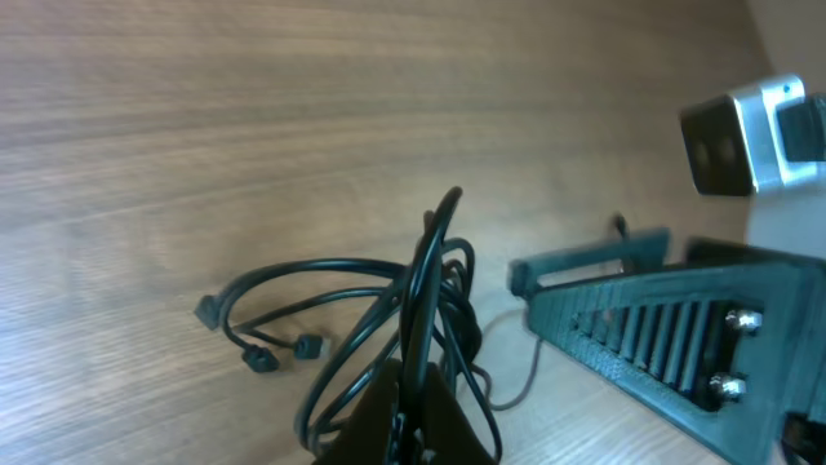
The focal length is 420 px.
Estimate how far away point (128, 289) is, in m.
0.232
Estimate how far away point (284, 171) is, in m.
0.286
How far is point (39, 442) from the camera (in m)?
0.203
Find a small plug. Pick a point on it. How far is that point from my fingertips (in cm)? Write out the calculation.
Where the fingertips would meet: pixel (409, 382), depth ≈ 9.5 cm
Small plug: pixel (260, 357), depth ≈ 24.9 cm
Forward = object depth - fingertip depth = 24.9 - 9.5 = 15.4 cm
Right of the fingertips ≈ -9.1 cm
Down from the fingertips ≈ 4.0 cm
Distance = sqrt(forward^2 + right^2 + down^2) = sqrt(15.4^2 + (-9.1)^2 + 4.0^2) = 18.3 cm
